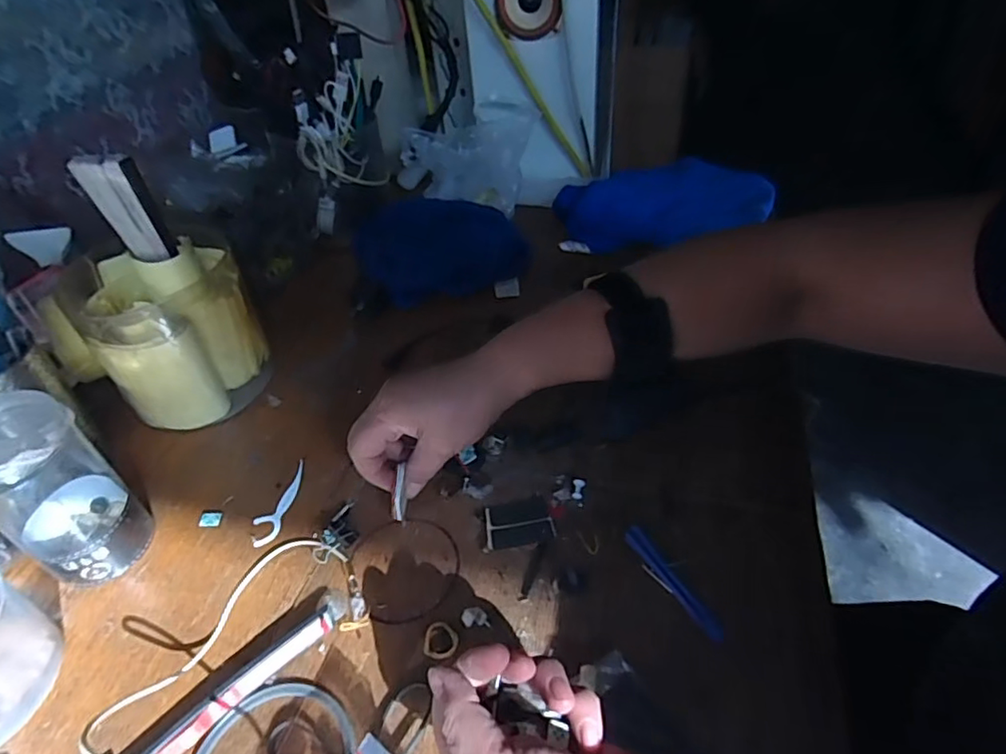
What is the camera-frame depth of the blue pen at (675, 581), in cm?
35.0
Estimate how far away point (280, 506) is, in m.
0.425
